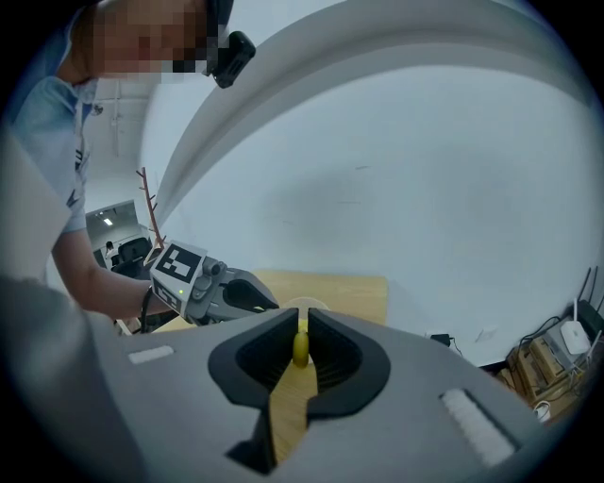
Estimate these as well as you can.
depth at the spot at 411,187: 30.2 cm.
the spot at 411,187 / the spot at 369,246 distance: 20.5 cm.
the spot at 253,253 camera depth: 68.8 cm.
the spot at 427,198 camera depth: 28.9 cm.
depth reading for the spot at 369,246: 40.9 cm.
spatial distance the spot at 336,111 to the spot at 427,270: 52.8 cm.
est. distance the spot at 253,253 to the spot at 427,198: 71.5 cm.
